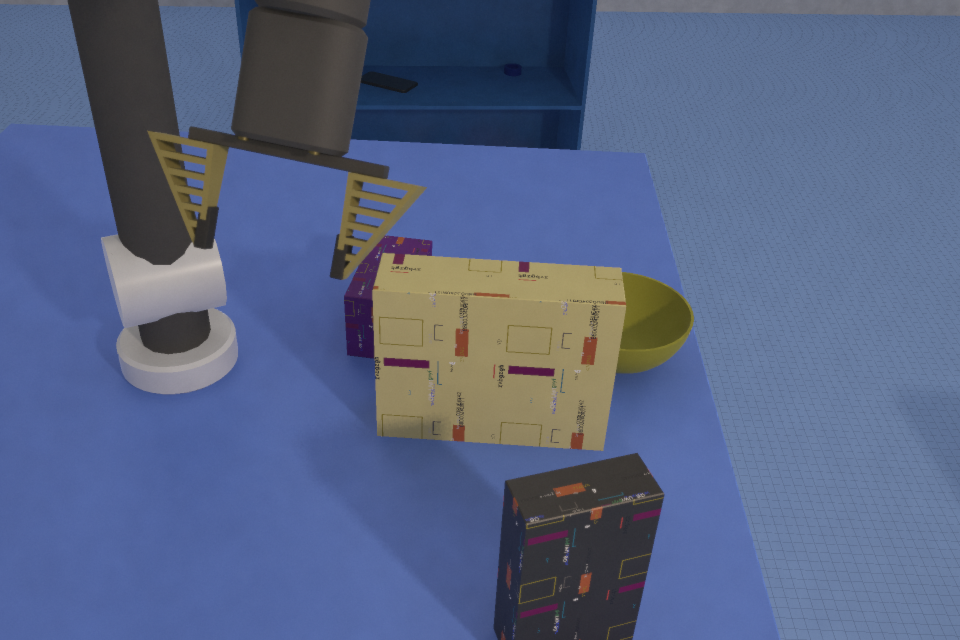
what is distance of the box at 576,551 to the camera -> 62.2 centimetres
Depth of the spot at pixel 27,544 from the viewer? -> 76.2 centimetres
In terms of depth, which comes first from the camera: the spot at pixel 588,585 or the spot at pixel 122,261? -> the spot at pixel 588,585
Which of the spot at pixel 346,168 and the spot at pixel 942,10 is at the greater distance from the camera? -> the spot at pixel 942,10
